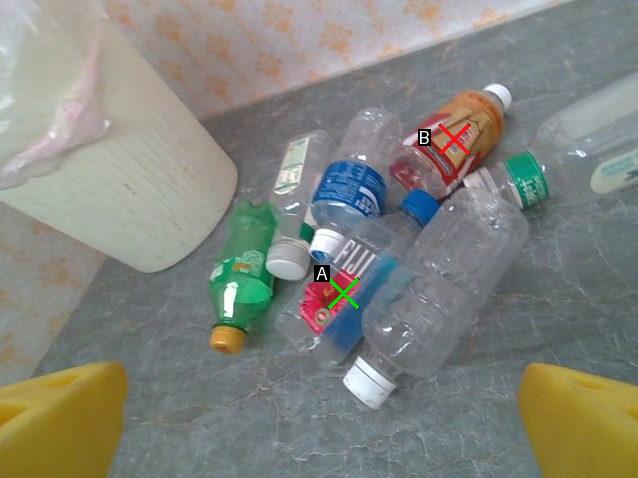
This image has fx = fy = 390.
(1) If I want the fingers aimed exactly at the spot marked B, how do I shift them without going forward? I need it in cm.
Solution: 10.5 cm to the right and 0.6 cm up
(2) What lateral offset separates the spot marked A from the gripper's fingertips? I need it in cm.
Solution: 1.5 cm to the right
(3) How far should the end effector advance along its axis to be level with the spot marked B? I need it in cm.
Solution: About 24.8 cm
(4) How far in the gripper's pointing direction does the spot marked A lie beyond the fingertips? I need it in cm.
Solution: About 17.1 cm
